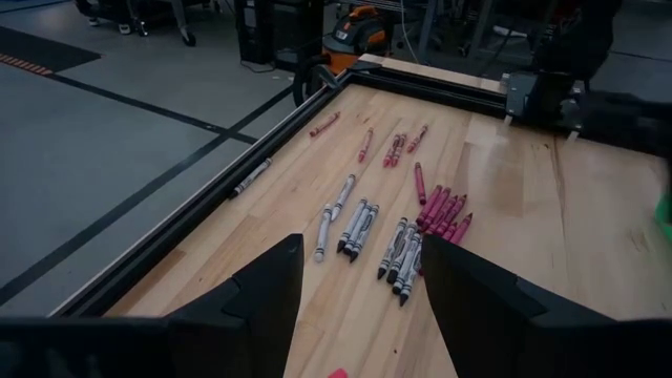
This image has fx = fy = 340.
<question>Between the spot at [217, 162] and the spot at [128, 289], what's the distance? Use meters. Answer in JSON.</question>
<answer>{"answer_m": 1.642}</answer>
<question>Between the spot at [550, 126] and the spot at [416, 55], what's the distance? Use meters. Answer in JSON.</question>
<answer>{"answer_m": 2.726}</answer>
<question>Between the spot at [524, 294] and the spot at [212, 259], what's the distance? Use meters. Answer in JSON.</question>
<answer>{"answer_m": 0.327}</answer>
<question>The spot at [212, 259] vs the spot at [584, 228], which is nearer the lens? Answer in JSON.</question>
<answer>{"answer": "spot at [212, 259]"}</answer>
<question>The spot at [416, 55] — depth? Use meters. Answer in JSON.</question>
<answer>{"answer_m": 3.045}</answer>
